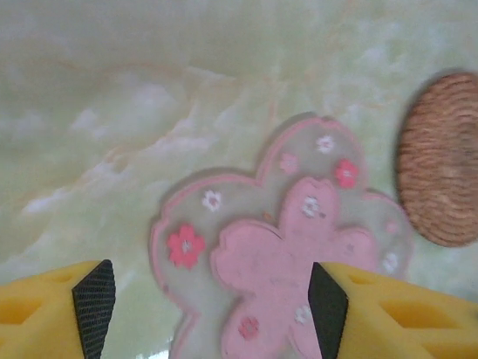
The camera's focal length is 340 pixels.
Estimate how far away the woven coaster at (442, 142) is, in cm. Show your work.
Actual size ≈ 10.1 cm
Edge pixels: (441, 78), (441, 245)
Size in pixels = 245 - 78 = 167 px
Depth = focal length * actual size / size in pixels = 340 * 10.1 / 167 = 20.6 cm
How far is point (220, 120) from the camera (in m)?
0.152
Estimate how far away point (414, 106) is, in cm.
19.5
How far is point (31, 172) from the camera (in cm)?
12.6
